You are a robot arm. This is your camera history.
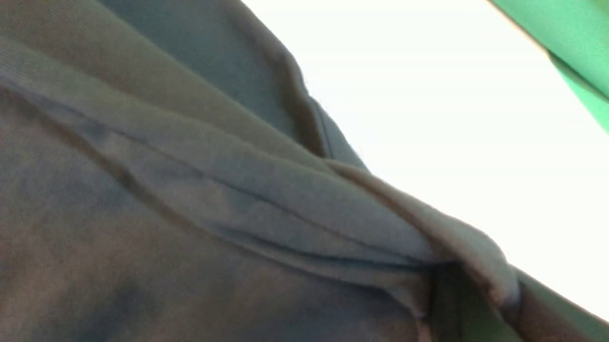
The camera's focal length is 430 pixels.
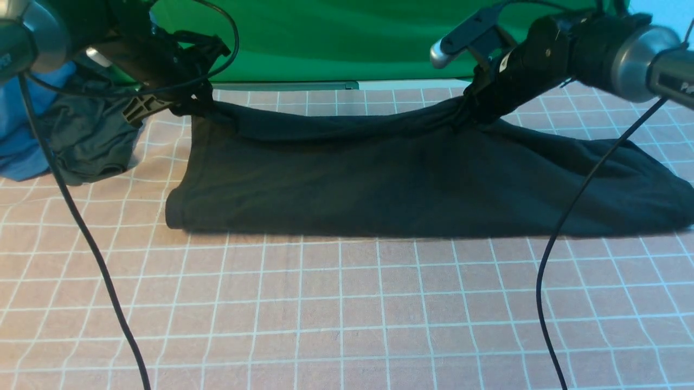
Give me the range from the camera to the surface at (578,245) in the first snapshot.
0.218m.

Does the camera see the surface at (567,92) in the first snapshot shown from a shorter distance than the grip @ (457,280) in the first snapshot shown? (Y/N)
N.

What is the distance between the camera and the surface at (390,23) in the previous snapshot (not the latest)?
0.218m.

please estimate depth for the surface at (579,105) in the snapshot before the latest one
0.238m.

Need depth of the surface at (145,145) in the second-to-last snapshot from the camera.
0.109m.

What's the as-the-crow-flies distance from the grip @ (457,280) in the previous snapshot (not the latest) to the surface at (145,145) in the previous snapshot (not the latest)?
0.082m.

